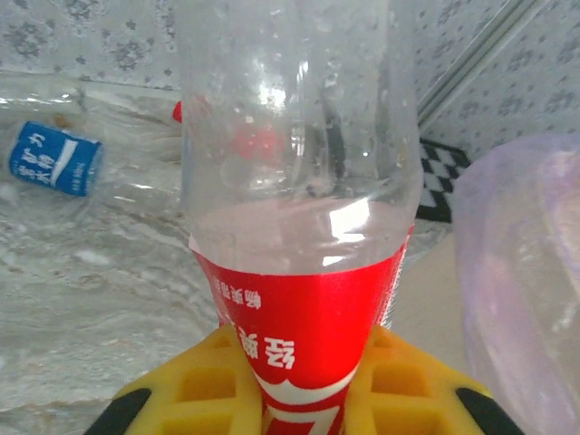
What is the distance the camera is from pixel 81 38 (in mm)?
458

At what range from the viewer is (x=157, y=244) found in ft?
1.318

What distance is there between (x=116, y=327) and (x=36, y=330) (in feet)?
0.209

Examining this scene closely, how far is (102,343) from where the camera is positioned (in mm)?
326

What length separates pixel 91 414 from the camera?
0.966 feet

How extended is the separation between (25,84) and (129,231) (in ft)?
0.770

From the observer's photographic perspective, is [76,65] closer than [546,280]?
No

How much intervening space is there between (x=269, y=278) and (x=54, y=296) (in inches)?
14.10

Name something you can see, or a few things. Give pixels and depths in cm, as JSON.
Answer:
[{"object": "pink liner", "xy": [521, 272], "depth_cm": 18.1}]

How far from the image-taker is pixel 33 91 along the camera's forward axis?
0.433 m

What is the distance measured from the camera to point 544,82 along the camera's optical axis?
65.9 cm

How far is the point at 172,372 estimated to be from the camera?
0.225 ft

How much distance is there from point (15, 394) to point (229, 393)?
317mm

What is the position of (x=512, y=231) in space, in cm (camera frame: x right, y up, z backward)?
(12.0, -0.7, -19.5)

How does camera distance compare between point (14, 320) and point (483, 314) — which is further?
point (14, 320)

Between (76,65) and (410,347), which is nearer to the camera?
(410,347)

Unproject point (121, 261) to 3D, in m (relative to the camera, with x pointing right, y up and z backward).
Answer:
(-0.182, -0.046, -0.374)

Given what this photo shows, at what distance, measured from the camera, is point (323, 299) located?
55mm
